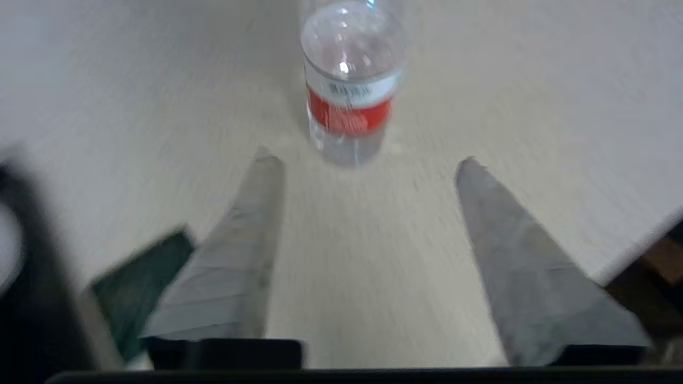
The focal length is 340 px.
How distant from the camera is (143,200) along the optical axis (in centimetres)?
26.3

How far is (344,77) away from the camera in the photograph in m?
0.170

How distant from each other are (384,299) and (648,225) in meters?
0.233

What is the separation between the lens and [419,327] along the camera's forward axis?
24.6cm

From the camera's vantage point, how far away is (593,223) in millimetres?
282

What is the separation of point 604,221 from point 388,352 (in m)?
0.210

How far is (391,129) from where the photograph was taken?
0.295 meters

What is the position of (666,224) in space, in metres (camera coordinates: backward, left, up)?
(-0.284, -0.270, -0.026)

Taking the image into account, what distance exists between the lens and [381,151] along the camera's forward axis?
28.8 cm

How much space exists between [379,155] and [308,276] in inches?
4.46

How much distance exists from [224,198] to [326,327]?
12.3 centimetres

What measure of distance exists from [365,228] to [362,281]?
1.57 inches

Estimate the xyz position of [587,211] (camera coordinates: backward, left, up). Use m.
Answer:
(-0.284, -0.204, -0.015)

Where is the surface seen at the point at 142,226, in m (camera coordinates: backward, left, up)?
(-0.256, 0.151, -0.025)

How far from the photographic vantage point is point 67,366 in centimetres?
22.1

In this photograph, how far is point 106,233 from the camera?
0.831ft

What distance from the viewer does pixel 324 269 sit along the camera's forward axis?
0.255m
